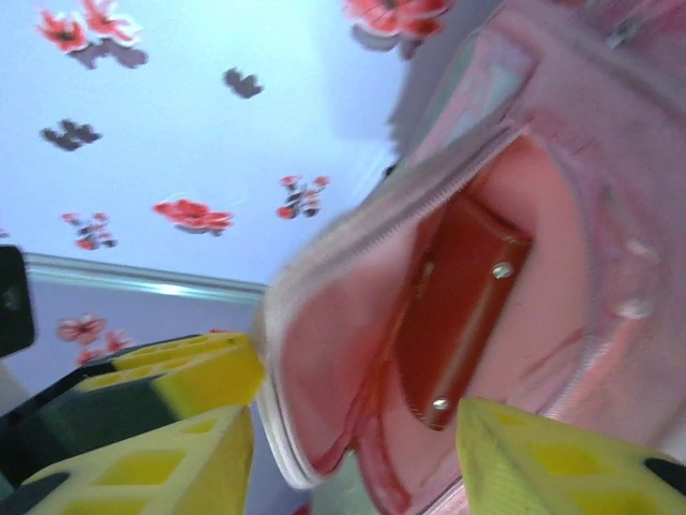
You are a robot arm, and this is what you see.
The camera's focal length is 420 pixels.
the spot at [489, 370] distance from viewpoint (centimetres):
19
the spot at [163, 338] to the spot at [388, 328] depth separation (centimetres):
53
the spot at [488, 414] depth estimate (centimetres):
8
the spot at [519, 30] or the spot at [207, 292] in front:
spot at [519, 30]
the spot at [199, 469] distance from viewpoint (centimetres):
6
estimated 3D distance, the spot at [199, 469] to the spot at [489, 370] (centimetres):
16
